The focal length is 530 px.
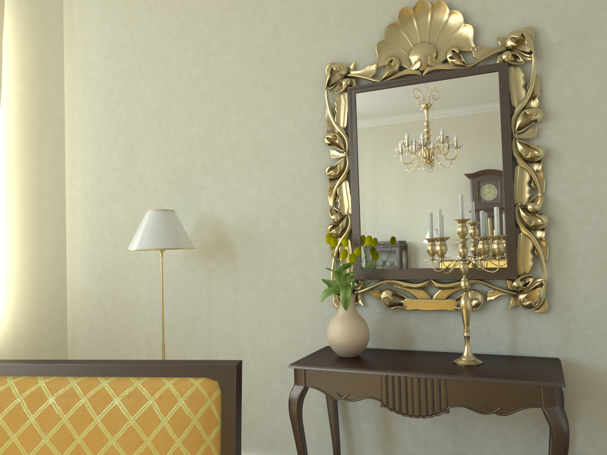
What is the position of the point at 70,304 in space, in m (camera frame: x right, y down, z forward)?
(-1.65, 0.54, 3.73)

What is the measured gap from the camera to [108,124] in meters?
3.62

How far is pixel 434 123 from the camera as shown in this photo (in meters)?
2.67

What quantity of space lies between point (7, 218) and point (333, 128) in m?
2.37

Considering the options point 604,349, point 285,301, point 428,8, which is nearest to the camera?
point 604,349

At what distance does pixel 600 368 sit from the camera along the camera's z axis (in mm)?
2387

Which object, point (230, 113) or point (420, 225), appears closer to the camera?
point (420, 225)

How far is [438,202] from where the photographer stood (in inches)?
104

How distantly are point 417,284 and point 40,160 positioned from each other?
2.76 m

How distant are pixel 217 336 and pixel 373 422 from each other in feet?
3.49

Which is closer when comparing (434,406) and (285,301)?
(434,406)

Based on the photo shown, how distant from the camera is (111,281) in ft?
11.7

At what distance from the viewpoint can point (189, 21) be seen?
3363mm

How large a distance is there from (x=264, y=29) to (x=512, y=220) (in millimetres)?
1799

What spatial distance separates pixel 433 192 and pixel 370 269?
0.51 meters

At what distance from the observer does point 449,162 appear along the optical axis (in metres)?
2.63

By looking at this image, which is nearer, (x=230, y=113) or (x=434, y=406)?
(x=434, y=406)

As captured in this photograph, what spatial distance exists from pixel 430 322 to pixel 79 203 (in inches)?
100.0

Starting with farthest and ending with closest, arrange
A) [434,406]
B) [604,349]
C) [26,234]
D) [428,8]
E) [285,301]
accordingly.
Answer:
[26,234] → [285,301] → [428,8] → [604,349] → [434,406]

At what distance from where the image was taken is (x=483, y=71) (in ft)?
8.43

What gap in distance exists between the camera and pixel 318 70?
9.81ft

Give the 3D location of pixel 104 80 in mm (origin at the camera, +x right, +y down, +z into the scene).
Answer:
(-1379, -1017, 3644)

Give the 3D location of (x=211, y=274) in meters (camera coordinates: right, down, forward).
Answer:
(-0.57, 0.29, 3.25)
